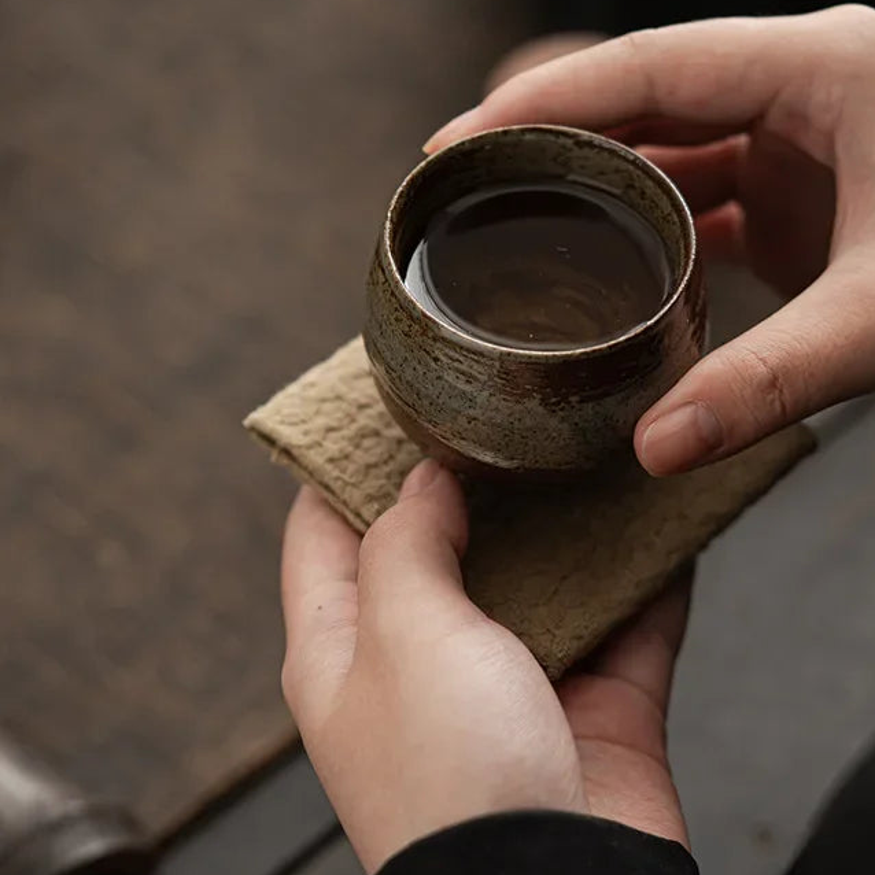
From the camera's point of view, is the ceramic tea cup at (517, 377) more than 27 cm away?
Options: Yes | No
Yes

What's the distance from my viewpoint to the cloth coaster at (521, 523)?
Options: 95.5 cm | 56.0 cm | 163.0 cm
56.0 cm

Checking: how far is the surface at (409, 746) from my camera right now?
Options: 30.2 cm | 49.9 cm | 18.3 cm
49.9 cm

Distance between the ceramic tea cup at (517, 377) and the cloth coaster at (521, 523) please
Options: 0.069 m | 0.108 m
0.069 m

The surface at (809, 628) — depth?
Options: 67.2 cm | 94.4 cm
67.2 cm

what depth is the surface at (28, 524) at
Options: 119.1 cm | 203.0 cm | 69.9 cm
69.9 cm

